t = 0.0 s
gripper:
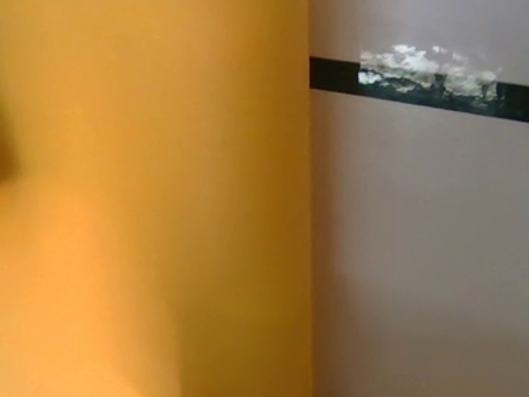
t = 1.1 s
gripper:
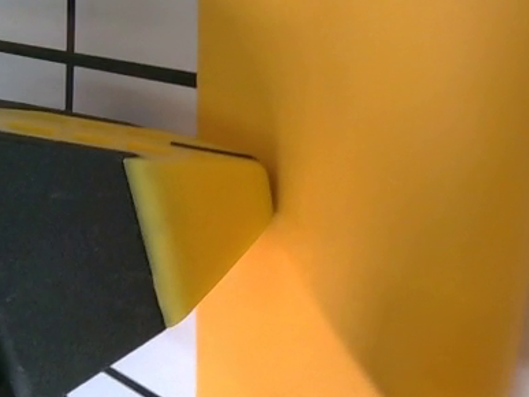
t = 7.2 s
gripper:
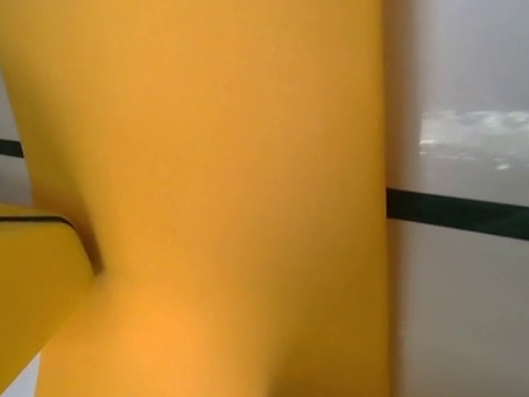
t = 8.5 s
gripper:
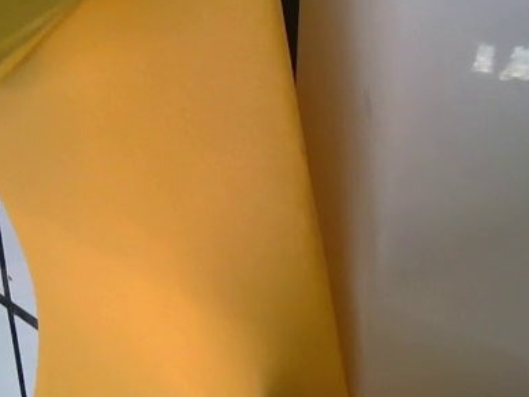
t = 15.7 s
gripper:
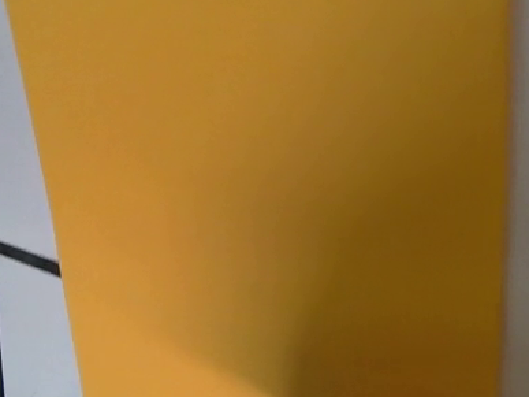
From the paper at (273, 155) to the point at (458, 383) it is 2 in.
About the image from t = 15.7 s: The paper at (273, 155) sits 4 in from the camera.
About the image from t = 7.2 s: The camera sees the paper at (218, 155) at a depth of 3 in.
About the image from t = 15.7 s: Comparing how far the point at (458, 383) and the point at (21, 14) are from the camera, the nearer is the point at (458, 383).
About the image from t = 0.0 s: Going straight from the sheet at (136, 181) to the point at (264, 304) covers 1 in.
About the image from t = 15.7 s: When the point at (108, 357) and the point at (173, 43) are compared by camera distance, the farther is the point at (108, 357).
